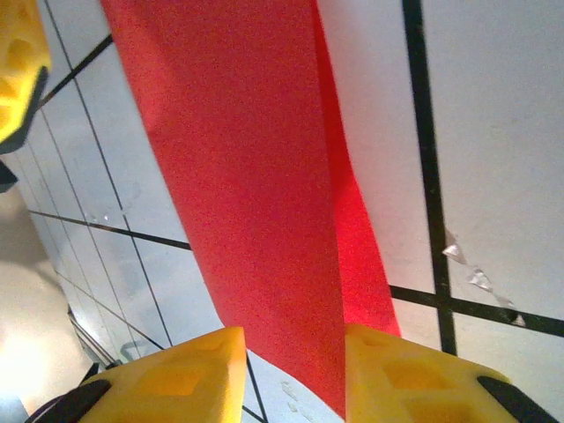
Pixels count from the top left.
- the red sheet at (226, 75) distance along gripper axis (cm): 4.7
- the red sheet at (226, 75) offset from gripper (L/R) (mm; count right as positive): -19
